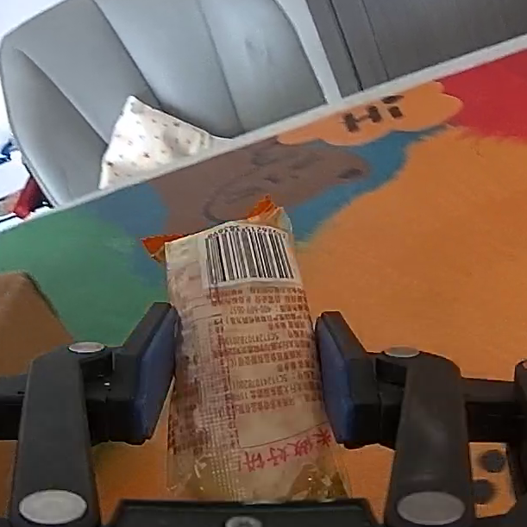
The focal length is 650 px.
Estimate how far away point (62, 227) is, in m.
0.597
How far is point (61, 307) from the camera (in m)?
0.467
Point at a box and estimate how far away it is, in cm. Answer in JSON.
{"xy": [11, 324], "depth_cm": 27.5}
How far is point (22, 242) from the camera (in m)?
0.607
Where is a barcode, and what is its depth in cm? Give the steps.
Pixel: (241, 251)
Endpoints: (205, 257), (289, 251)
Apparent size = √((289 − 205)² + (257 − 251)²) = 84 px
Physical size ≈ 1.9 cm
Depth = focal length × physical size / apparent size = 650 × 1.9 / 84 = 14.7 cm
